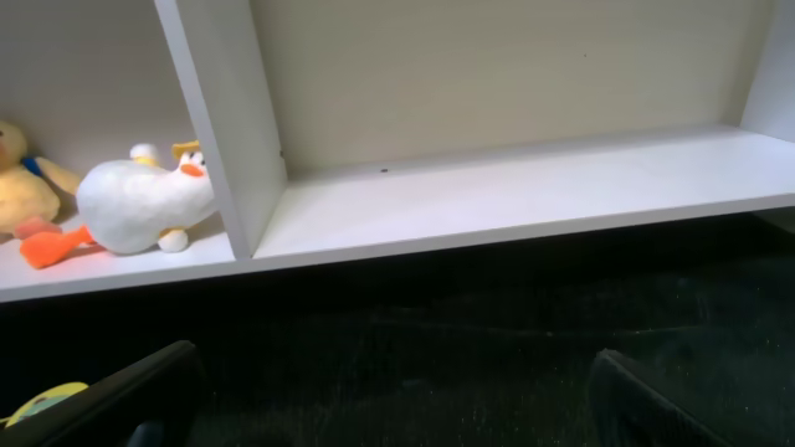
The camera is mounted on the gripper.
fingertips—the yellow duck at pixel 29,199 distance (centimetres)?
=> The fingertips are 44.8 centimeters from the yellow duck at pixel 29,199.
For the next grasp on the white duck at pixel 142,203, shift left or shift right?
=> I'm going with left.
Please estimate how far the white duck at pixel 142,203 lies ahead of the gripper tips along its pointing axis. Report lengths in centimetres.
=> Estimated 20.9 centimeters.
